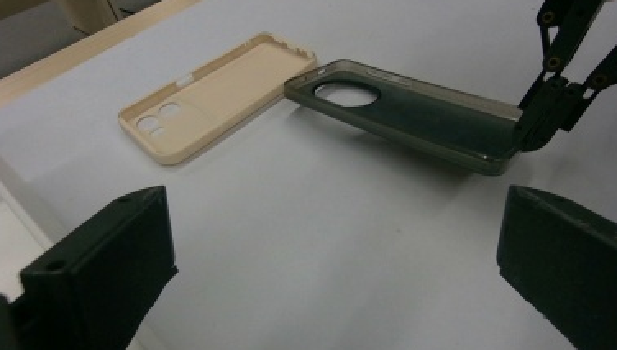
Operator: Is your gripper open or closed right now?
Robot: My gripper is open, with its two jaws wide apart.
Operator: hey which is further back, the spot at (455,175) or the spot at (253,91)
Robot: The spot at (253,91).
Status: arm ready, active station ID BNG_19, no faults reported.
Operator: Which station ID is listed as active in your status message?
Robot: The active station ID is BNG_19.
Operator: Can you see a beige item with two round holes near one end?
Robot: Yes, there is.
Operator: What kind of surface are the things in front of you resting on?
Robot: A white tabletop
